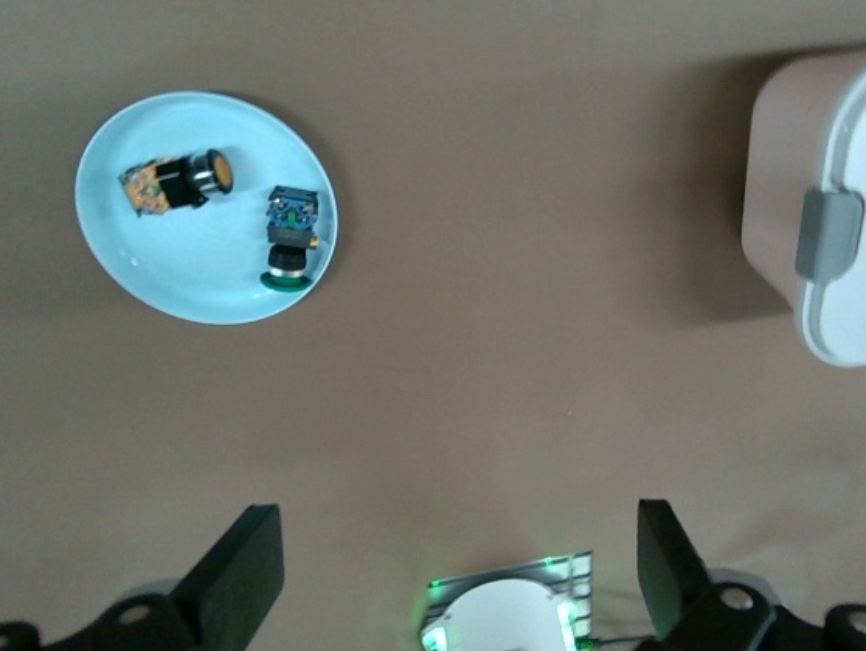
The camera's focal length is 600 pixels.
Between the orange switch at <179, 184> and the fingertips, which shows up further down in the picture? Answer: In the picture, the fingertips appear further down.
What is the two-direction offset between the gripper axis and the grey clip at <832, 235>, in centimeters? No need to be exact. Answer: To line the gripper up with the grey clip at <832, 235> in its own frame, it should move 23 cm right and 7 cm up.
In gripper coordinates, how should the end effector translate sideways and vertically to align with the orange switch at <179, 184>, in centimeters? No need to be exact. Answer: Move the gripper 22 cm left and 11 cm up.
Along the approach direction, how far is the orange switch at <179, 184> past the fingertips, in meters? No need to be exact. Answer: 0.28 m in the pointing direction.
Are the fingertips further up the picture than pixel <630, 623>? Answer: Yes.
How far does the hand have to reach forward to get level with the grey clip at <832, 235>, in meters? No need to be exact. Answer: Approximately 0.24 m.
